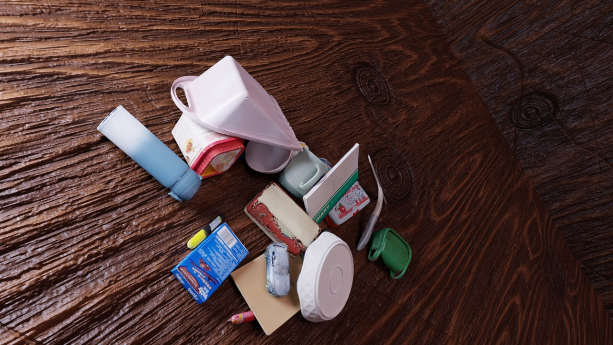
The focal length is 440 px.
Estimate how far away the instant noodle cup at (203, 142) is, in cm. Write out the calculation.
Edges: (171, 130), (237, 159)
True size across the view ≈ 15.5 cm
Size in the image = √((237 − 171)² + (159 − 130)²) = 72 px
Distance from the camera = focal length × true size ÷ size in the image = 440 × 15.5 ÷ 72 = 94.7 cm
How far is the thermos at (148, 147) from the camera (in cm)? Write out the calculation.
Edges: (107, 116), (195, 194)
True size across the view ≈ 23.0 cm
Size in the image = √((195 − 107)² + (194 − 116)²) = 118 px
Distance from the camera = focal length × true size ÷ size in the image = 440 × 23.0 ÷ 118 = 85.8 cm
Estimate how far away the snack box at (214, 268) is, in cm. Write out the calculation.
Edges: (184, 288), (238, 238)
True size across the view ≈ 14.6 cm
Size in the image = √((238 − 184)² + (288 − 238)²) = 74 px
Distance from the camera = focal length × true size ÷ size in the image = 440 × 14.6 ÷ 74 = 86.8 cm
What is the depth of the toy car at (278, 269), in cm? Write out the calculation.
Edges: (276, 242), (279, 297)
True size across the view ≈ 12.0 cm
Size in the image = √((279 − 276)² + (297 − 242)²) = 55 px
Distance from the camera = focal length × true size ÷ size in the image = 440 × 12.0 ÷ 55 = 96.0 cm
